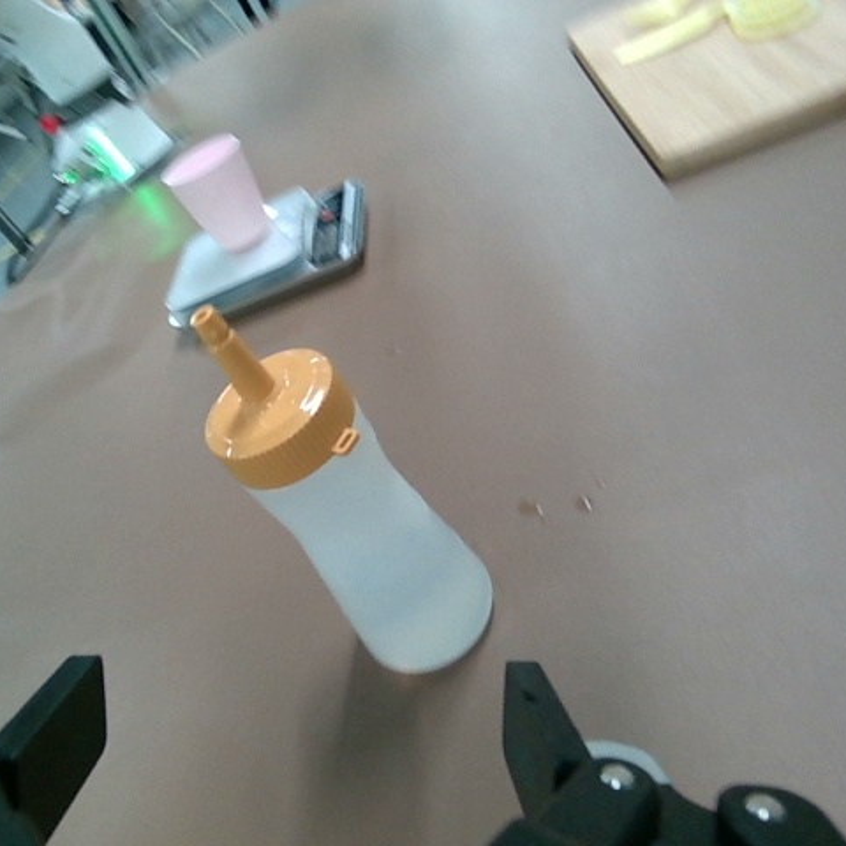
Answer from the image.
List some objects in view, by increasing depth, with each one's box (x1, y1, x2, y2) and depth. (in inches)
1. pink plastic cup: [162, 134, 271, 252], 23.5 in
2. yellow food slice: [615, 4, 724, 65], 24.1 in
3. silver digital scale: [166, 180, 367, 328], 25.0 in

